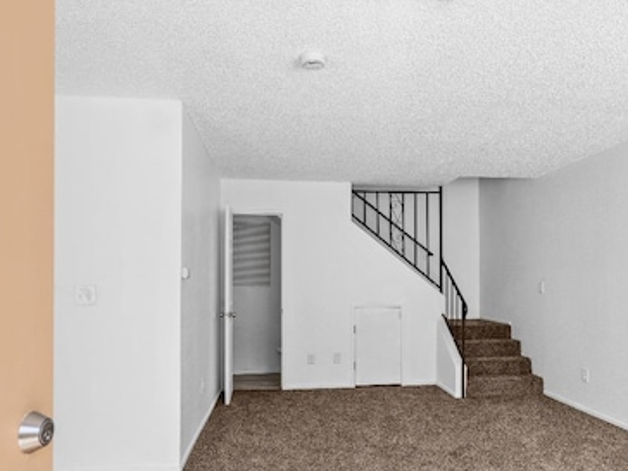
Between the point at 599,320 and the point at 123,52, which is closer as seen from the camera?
the point at 123,52

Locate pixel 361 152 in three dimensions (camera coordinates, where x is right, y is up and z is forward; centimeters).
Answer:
(45, 75, 496)

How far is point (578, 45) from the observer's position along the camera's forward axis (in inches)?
105

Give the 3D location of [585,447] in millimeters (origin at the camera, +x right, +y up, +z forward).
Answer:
(2069, -1615, 3849)

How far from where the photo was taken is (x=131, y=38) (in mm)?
2716

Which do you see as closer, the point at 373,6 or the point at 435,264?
the point at 373,6

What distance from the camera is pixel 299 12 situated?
2415 mm

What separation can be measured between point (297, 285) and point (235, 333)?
1.49 meters

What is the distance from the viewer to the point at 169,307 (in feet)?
11.6

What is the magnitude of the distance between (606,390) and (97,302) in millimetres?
4297

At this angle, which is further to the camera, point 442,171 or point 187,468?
point 442,171

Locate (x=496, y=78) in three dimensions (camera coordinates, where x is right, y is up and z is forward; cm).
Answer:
(106, 90, 313)

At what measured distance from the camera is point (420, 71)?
3044 millimetres

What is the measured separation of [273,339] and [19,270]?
674 centimetres

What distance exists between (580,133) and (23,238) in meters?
4.38

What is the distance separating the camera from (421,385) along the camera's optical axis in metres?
6.29

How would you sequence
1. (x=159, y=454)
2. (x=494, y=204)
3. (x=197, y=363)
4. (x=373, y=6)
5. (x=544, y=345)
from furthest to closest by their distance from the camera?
(x=494, y=204)
(x=544, y=345)
(x=197, y=363)
(x=159, y=454)
(x=373, y=6)

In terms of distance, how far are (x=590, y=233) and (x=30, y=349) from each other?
5.15m

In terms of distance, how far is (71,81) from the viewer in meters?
3.31

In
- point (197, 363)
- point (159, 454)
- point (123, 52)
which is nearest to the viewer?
point (123, 52)

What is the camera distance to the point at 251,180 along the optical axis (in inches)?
252

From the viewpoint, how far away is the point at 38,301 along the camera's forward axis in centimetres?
78

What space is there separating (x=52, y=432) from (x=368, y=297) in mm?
5750
